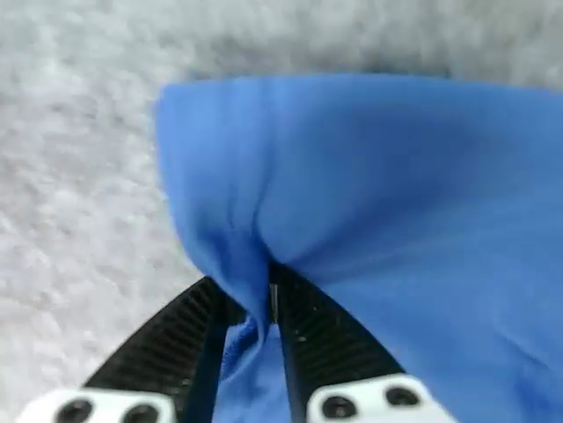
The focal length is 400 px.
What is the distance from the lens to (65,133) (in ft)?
0.293

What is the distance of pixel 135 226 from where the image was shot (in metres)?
0.109

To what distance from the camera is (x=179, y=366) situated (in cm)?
8.3

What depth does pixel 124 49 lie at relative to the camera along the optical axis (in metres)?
0.077

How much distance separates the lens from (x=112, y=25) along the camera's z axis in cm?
7.4

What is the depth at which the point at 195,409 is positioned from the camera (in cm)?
8.1

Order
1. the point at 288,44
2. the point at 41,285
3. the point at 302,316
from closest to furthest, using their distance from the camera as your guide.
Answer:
the point at 288,44, the point at 302,316, the point at 41,285

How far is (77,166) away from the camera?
95 millimetres

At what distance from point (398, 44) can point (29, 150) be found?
83 millimetres

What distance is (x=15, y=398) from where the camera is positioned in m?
0.179

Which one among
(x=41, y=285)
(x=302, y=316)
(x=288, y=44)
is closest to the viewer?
(x=288, y=44)

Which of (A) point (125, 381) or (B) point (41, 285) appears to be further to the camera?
(B) point (41, 285)

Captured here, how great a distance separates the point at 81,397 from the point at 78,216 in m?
0.049

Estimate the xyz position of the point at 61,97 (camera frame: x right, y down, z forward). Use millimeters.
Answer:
(-44, -23, 83)

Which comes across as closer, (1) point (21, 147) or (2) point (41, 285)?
(1) point (21, 147)

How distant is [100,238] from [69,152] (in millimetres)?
28

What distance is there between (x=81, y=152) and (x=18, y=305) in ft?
0.228

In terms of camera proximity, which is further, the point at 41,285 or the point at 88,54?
the point at 41,285

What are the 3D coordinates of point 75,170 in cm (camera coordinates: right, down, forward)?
(-4.7, -0.9, 9.6)

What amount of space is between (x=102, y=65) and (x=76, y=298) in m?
0.081

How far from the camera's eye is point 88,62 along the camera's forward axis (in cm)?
7.9

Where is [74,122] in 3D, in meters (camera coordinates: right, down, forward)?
(-0.043, -0.019, 0.087)
